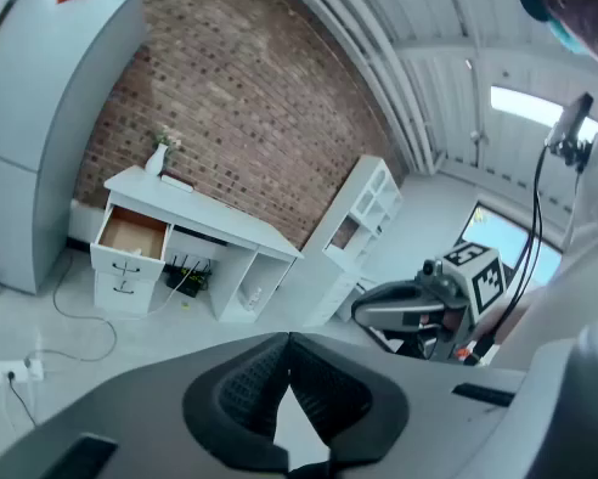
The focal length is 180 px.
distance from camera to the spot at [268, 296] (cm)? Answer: 147.9 cm or so.
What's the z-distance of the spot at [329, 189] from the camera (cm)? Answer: 218.2 cm or so.
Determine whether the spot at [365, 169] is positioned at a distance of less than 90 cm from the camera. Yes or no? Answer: no
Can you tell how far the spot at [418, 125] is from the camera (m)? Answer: Roughly 1.906 m.
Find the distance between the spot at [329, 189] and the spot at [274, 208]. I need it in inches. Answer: Around 30.3 in.
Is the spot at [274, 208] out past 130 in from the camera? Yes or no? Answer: no
